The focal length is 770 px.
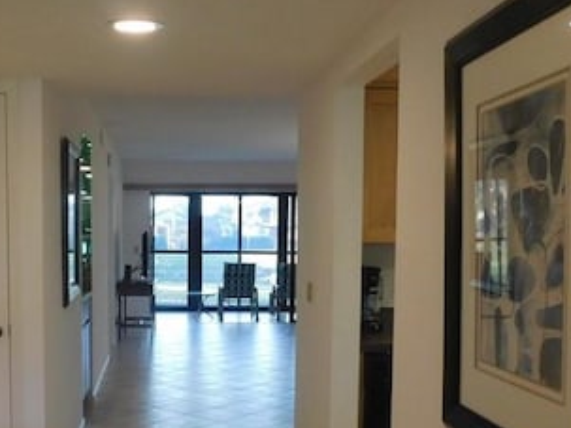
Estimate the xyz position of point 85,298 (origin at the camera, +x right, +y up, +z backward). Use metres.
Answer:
(-1.48, -0.62, -5.55)

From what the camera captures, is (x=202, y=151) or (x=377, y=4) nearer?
(x=377, y=4)

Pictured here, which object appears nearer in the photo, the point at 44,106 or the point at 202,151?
the point at 44,106

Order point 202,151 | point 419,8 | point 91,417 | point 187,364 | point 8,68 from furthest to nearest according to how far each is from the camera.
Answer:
1. point 202,151
2. point 187,364
3. point 91,417
4. point 8,68
5. point 419,8

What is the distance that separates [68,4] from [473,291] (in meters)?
1.43

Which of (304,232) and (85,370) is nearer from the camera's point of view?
(304,232)

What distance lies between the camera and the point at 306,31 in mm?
2741

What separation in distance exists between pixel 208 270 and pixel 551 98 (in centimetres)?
1060

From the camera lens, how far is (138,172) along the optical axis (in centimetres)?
1076

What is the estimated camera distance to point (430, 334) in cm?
210

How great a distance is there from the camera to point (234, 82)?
3.68 metres

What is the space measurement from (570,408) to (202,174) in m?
9.70

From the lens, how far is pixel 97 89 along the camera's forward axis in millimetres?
3861

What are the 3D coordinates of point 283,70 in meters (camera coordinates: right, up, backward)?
(-0.02, 0.61, -3.44)

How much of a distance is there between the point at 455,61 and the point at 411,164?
45 centimetres

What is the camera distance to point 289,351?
8611mm

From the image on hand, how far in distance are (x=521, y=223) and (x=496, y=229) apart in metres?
0.11

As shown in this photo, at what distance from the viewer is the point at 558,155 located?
1.44m

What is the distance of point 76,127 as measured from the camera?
4.72 metres

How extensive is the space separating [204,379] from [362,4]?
5.09 meters

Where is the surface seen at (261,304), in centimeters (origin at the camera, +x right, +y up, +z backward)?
(-39, -141, -1199)

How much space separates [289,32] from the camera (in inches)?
108

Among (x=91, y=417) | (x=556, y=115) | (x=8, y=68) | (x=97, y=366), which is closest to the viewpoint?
(x=556, y=115)
